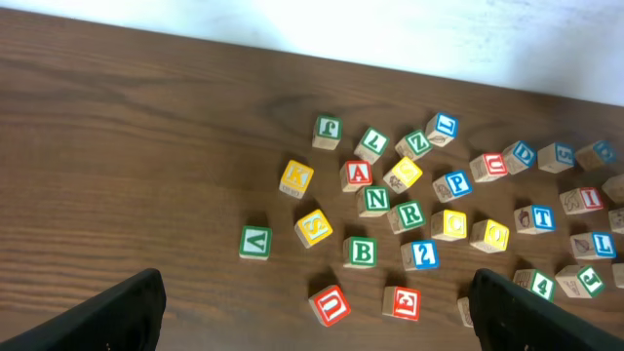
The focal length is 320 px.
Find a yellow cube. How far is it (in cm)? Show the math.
Position in the image: (313, 228)
Edges: (299, 236), (327, 219)
Size in pixels = √((327 - 299)² + (236 - 219)²) = 33 px
True size ≈ 3.5 cm
Depth = focal length · true size / size in pixels = 320 · 3.5 / 33 = 33.9 cm
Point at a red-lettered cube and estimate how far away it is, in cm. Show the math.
Position in the image: (402, 297)
Edges: (383, 301), (419, 304)
Size in pixels = √((419 - 383)² + (304 - 301)²) = 36 px
True size ≈ 3.8 cm
Depth = focal length · true size / size in pixels = 320 · 3.8 / 36 = 33.8 cm
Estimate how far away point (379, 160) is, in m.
0.420
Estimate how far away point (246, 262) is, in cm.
34.7
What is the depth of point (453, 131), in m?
0.421
